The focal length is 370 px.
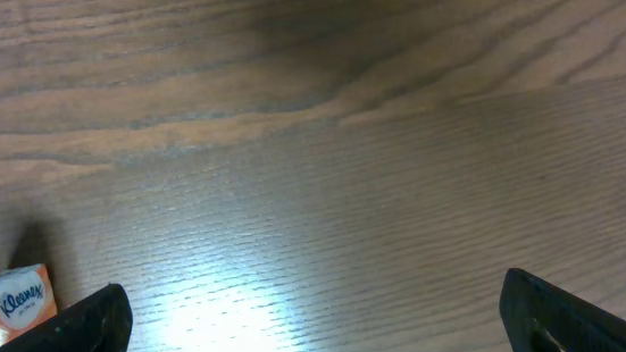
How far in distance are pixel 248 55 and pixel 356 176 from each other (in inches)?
3.89

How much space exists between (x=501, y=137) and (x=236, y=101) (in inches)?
6.69

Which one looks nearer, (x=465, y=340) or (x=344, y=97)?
(x=344, y=97)

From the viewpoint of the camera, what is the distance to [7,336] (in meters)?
0.175

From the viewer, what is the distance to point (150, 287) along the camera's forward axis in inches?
8.87

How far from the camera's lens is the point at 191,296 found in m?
0.228

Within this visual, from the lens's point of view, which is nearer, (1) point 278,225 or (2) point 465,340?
(1) point 278,225

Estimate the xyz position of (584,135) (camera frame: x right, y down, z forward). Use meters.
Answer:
(0.180, -0.027, 0.245)

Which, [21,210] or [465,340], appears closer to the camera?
[21,210]

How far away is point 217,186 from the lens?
0.224m

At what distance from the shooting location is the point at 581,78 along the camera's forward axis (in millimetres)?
242

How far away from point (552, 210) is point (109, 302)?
264mm

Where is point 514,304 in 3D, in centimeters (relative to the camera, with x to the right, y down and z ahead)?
(4.9, 3.2, 9.1)

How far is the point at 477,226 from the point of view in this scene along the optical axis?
24.4cm

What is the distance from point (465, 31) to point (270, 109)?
13.1cm

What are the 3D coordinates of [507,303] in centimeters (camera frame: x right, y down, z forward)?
(4.9, 3.2, 9.4)

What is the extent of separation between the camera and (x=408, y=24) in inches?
8.94

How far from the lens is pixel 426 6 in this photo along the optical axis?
0.746 feet

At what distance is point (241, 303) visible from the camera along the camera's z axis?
232 mm

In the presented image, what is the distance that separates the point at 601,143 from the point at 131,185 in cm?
30.4

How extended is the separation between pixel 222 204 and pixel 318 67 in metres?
0.102
